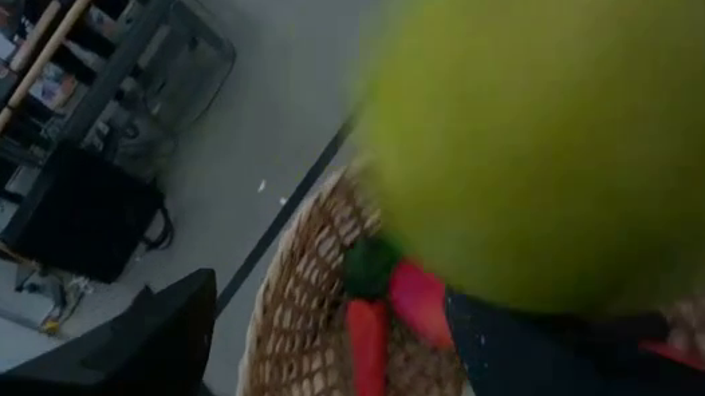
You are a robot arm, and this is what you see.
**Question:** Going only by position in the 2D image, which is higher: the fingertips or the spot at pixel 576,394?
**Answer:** The fingertips.

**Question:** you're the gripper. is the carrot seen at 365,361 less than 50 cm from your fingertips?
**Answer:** Yes.

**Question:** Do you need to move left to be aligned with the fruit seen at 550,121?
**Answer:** No.

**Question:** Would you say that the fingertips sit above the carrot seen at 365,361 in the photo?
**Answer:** Yes.

